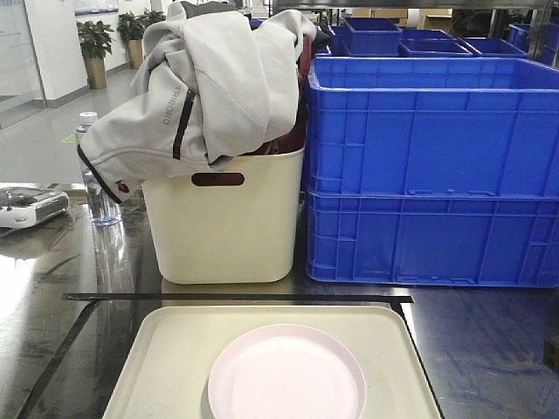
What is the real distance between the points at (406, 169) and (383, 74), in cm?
31.9
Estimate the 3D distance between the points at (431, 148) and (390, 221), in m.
0.125
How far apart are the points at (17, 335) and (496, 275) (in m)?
0.739
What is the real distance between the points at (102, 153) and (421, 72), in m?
0.640
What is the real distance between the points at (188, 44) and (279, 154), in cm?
19.8
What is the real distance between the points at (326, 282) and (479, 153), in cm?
30.8
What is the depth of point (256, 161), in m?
0.617
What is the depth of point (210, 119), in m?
0.498
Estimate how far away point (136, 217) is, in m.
0.949
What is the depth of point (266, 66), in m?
0.565
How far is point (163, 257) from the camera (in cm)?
69.5
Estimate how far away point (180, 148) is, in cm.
50.7
